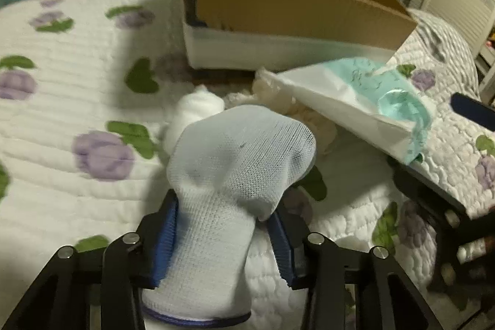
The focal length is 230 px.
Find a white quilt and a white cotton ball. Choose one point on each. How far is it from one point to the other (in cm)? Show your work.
White quilt: pixel (40, 97), depth ≈ 14.1 cm
White cotton ball: pixel (201, 105), depth ≈ 15.4 cm
Gap in the image plane ≈ 13.7 cm
Depth gap = 15.4 - 14.1 = 1.3 cm
Distance = sqrt(gap in the image plane^2 + depth gap^2) = sqrt(13.7^2 + 1.3^2) = 13.8 cm
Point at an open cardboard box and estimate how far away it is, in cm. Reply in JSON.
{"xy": [282, 2], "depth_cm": 12.6}
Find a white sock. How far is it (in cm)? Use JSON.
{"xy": [235, 171], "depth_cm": 9.8}
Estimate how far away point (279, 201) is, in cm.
9.8
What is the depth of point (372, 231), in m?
0.14
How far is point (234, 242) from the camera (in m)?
0.09
